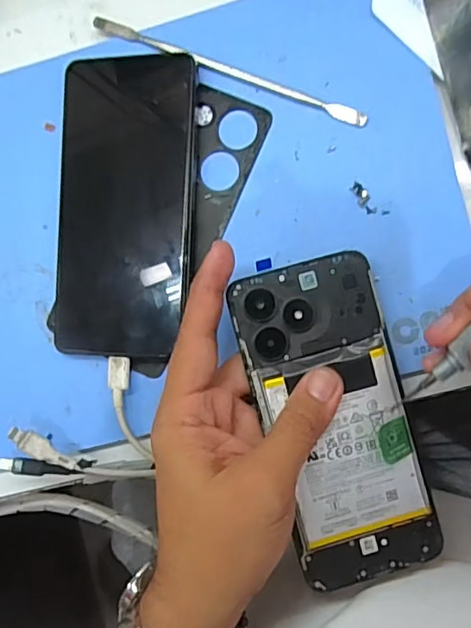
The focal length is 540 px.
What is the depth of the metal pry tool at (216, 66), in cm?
29.8
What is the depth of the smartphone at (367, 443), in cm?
27.5
